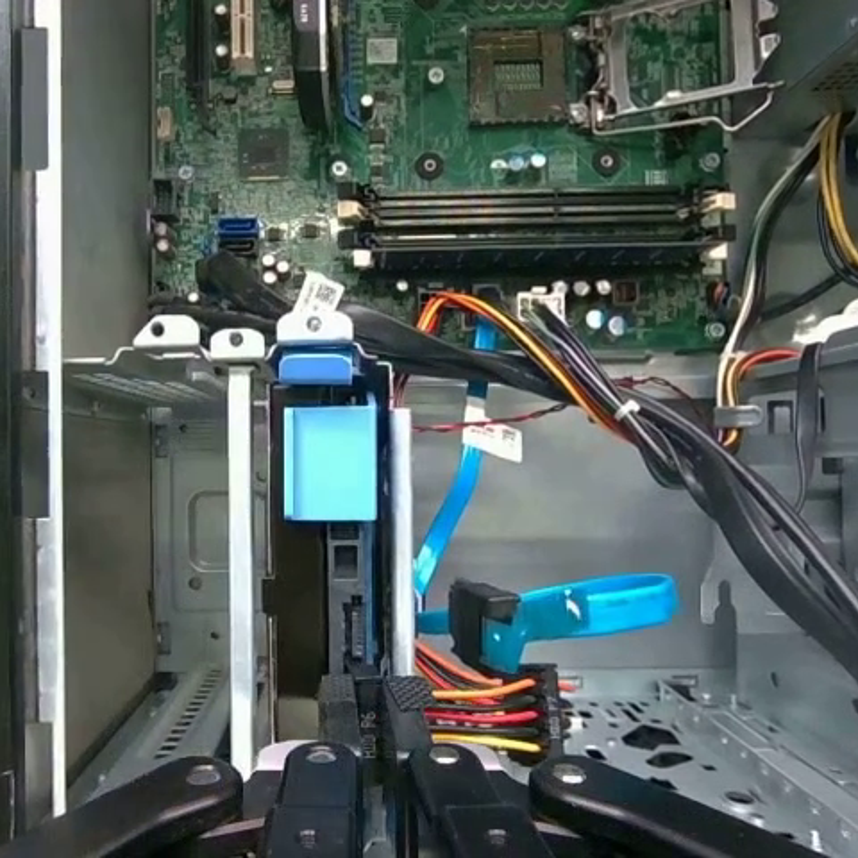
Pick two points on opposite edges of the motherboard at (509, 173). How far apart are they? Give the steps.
Actual size ≈ 24.2 cm
Edges: (155, 169), (723, 176)
Apparent size = sqrt((723 - 155)^2 + (176 - 169)^2) = 568 px
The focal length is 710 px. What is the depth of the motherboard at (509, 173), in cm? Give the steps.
Depth = focal length * actual size / apparent size = 710 * 24.2 / 568 = 30.2 cm
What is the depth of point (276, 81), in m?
0.302
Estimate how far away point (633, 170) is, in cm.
29.9
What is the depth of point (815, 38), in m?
0.251
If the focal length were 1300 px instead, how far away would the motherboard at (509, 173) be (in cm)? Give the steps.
Depth = focal length * actual size / apparent size = 1300 * 24.2 / 568 = 55.4 cm
